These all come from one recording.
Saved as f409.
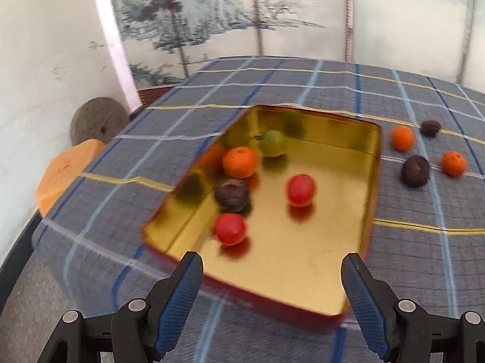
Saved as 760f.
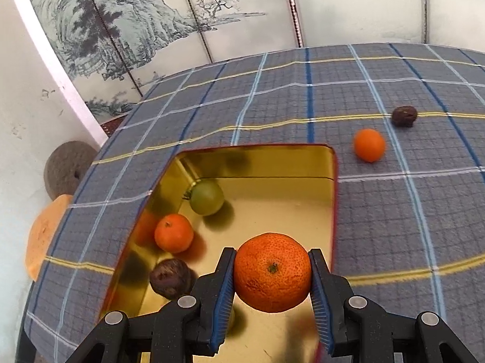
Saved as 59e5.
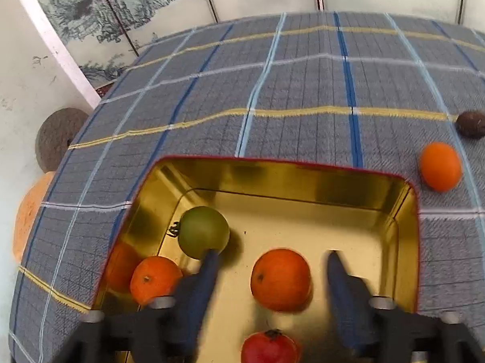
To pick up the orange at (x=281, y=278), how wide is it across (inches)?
1.4
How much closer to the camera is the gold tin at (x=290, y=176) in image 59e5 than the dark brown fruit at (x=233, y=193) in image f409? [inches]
3.8
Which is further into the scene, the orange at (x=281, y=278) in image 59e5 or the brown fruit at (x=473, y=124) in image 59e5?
brown fruit
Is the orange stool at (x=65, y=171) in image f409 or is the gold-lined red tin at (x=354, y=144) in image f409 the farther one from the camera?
orange stool
